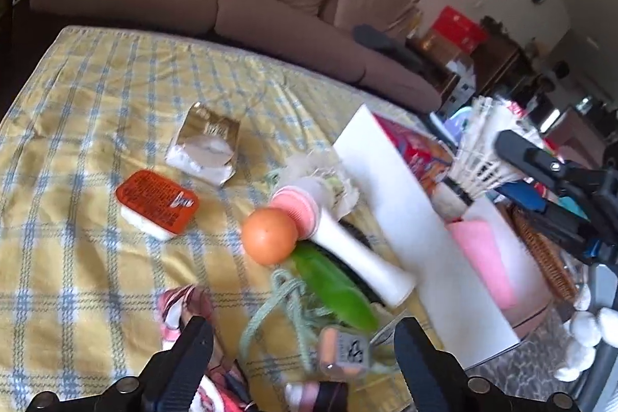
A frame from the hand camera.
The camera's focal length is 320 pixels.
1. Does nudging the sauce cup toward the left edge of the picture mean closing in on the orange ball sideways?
no
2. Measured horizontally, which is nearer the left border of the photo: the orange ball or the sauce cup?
the sauce cup
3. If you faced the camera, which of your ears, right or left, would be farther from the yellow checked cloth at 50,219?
left
